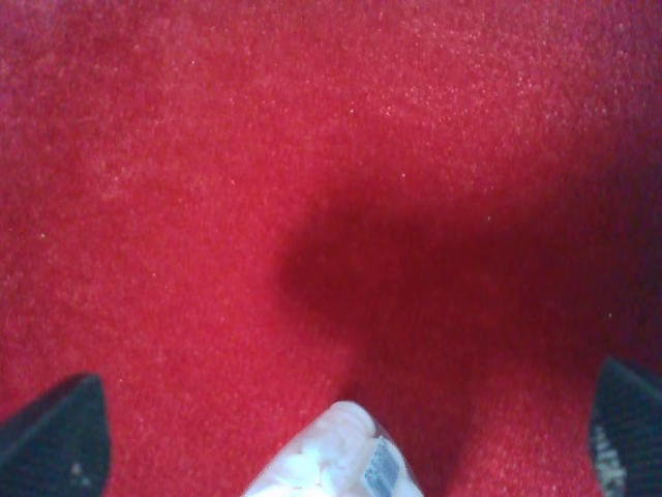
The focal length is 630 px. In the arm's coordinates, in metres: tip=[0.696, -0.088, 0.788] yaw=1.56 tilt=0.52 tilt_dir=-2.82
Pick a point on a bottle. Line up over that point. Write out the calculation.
Bottle: pixel (336, 460)
Going straight down, the gripper lands at: (377, 382)
Gap right in the image ≈ -0.003 m
Gap up in the image ≈ -0.010 m
Image right, in the arm's axes = (cos(yaw), sin(yaw)) = (cos(1.56), sin(1.56)) = (0.011, 1.000)
Image up, in the arm's axes = (-sin(yaw), cos(yaw)) = (-1.000, 0.011)
Move = gap right × image right + gap up × image up = -0.003 × (0.011, 1.000) + (-0.010) × (-1.000, 0.011) = (0.010, -0.003) m
Goal = tip + move = (0.696, -0.088) + (0.010, -0.003) = (0.706, -0.091) m
Distance to move = √(0.010² + (-0.003)²) = 0.010 m
Lined up before moving (within 0.02 m)? 0.010 < 0.02, so yes
